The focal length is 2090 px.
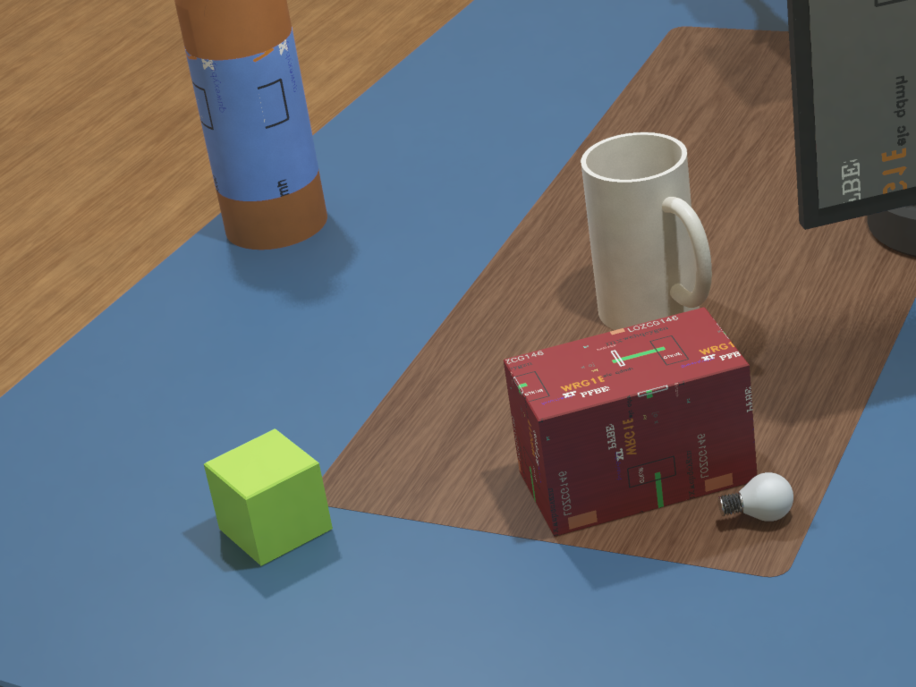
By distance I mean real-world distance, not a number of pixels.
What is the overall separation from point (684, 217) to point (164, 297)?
0.396 meters

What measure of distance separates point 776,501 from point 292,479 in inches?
10.62

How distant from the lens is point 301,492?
1187 mm

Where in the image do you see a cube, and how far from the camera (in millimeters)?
(268, 496), 1174 millimeters

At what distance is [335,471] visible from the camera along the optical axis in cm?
126.1

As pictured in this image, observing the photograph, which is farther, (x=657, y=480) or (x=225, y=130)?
(x=225, y=130)

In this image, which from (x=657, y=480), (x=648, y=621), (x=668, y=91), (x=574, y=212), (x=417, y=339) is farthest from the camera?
(x=668, y=91)

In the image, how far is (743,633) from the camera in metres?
1.087

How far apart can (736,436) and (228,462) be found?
0.289 meters

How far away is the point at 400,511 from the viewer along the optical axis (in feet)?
3.996

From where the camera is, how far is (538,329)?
1367 mm

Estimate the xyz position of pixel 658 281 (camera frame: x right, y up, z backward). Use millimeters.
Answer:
(127, 39, -1324)

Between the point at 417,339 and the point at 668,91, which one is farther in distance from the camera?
the point at 668,91

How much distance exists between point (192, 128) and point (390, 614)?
288.7 centimetres

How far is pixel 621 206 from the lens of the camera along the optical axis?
1297 millimetres

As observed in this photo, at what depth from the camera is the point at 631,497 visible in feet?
3.864

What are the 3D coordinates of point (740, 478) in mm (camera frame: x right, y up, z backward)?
(161, -77, -1191)

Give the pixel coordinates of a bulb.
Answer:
[760, 498]

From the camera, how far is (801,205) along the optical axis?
115.2cm
